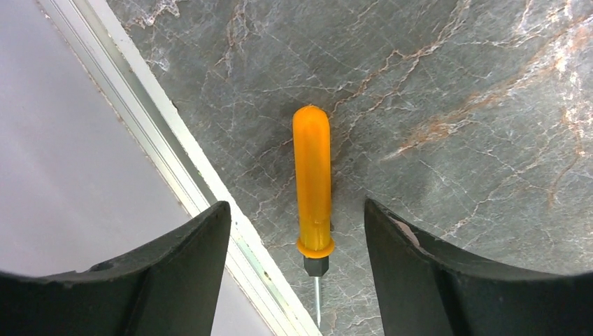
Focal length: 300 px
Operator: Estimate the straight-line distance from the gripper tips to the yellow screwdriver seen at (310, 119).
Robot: 4.5 cm
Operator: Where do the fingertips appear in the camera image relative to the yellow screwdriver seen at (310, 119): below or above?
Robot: below
